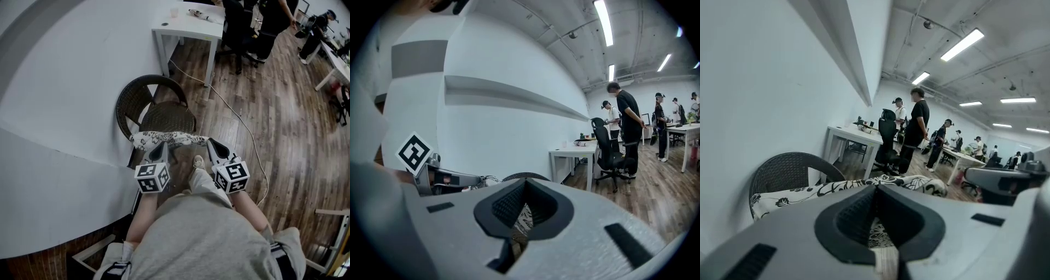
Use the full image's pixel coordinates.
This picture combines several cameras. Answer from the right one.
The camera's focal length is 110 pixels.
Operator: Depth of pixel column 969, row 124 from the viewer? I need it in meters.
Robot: approx. 4.73 m
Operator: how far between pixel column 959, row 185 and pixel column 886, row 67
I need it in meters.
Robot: approx. 5.01 m
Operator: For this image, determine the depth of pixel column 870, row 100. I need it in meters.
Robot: approx. 3.46 m
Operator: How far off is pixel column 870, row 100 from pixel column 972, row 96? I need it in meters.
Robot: approx. 5.07 m
